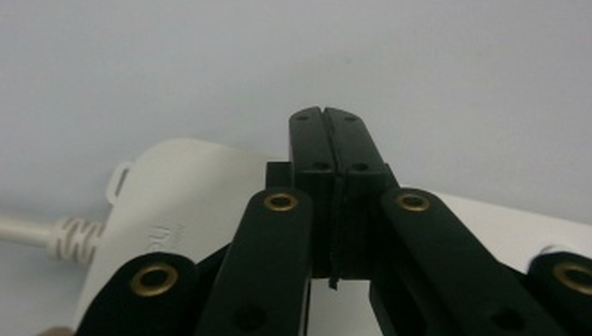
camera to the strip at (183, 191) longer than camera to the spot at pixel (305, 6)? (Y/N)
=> N
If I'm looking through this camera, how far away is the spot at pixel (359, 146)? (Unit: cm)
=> 9
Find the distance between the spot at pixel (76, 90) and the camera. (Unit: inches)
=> 6
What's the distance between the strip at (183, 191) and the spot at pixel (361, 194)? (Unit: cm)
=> 5
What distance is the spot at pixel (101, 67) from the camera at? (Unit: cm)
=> 16
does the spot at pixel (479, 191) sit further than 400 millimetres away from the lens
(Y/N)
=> N
